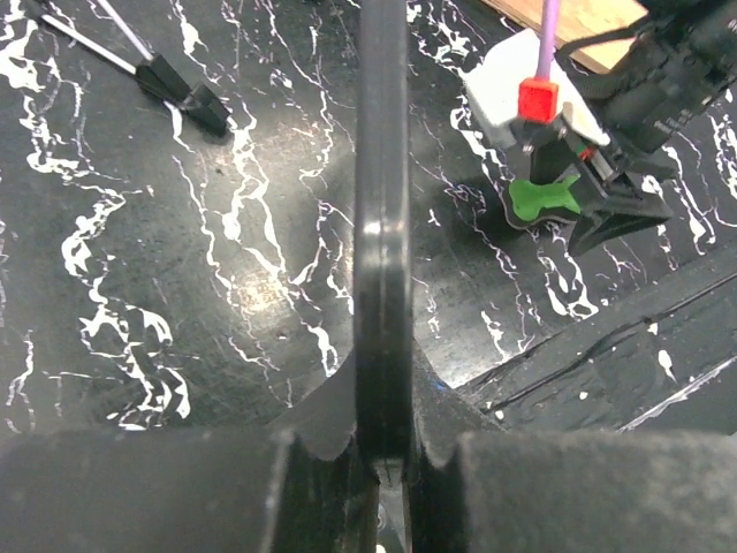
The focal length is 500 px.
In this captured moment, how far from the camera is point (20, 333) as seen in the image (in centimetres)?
33.9

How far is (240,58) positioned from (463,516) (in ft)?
1.44

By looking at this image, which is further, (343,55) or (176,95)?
(343,55)

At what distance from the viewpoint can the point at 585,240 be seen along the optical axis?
13.97 inches

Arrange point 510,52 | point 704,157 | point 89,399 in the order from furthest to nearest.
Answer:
point 704,157
point 89,399
point 510,52

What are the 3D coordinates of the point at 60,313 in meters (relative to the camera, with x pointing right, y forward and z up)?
(-0.208, 0.346, -0.025)

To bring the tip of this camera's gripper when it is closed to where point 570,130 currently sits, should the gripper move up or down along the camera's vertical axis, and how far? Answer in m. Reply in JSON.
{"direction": "up", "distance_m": 0.104}

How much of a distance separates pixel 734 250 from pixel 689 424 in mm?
183

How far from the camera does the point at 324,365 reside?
37.1 centimetres

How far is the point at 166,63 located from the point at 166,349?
20.3 centimetres

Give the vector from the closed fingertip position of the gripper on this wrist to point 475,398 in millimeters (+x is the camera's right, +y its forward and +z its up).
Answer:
(80, 245, -78)

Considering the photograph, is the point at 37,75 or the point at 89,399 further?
the point at 37,75

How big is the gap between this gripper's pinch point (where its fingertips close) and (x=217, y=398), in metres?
0.24

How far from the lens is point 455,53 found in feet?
1.49

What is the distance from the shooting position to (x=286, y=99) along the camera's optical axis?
1.351 ft

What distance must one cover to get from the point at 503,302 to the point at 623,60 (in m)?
0.20

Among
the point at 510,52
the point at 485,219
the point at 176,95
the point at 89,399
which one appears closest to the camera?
the point at 510,52

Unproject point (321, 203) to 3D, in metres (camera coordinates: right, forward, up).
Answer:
(-0.036, 0.398, 0.058)

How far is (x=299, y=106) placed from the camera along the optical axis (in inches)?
16.25

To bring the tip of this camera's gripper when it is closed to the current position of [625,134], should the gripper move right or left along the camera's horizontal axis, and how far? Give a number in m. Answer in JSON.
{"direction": "right", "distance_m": 0.148}

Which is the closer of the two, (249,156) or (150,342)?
(150,342)

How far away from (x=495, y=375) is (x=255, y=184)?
0.24 meters

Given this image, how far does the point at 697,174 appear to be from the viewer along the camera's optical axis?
478mm

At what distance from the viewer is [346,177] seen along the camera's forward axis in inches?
16.02

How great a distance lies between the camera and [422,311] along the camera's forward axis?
394 millimetres

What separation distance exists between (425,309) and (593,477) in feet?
1.20

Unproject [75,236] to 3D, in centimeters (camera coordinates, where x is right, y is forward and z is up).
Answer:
(-20.5, 35.9, 2.8)
